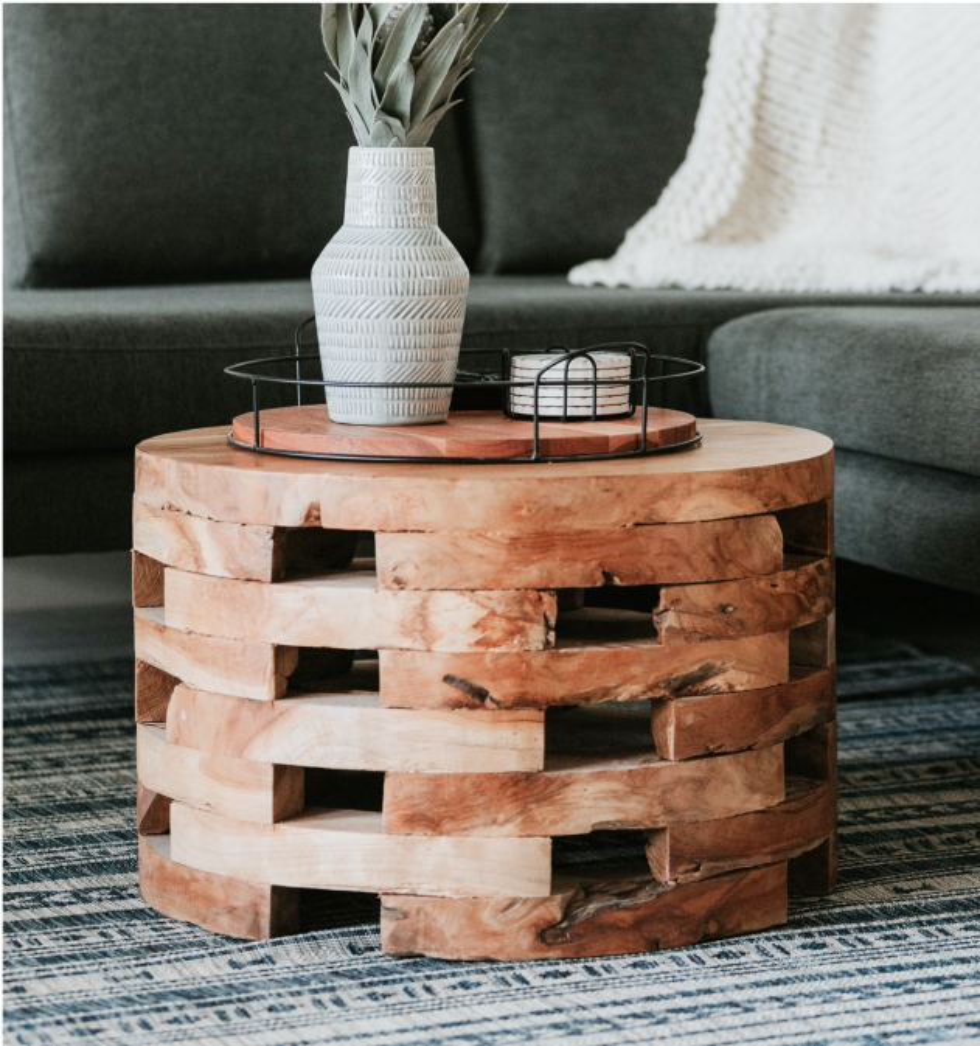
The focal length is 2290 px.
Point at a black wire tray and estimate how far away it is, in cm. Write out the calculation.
Pixel: (486, 381)
Edge pixels: (253, 400), (701, 372)
Size in pixels = √((701 - 253)² + (400 - 372)²) = 449 px
True size ≈ 39.5 cm
Distance from the camera = focal length · true size / size in pixels = 2290 · 39.5 / 449 = 201.5 cm
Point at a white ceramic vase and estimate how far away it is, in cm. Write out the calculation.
Pixel: (390, 294)
Edge pixels: (387, 421), (390, 151)
Size in pixels = √((390 - 387)² + (421 - 151)²) = 270 px
True size ≈ 21.6 cm
Distance from the camera = focal length · true size / size in pixels = 2290 · 21.6 / 270 = 183.2 cm
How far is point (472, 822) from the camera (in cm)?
168.5
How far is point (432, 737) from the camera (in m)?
1.680
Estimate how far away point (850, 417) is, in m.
2.315
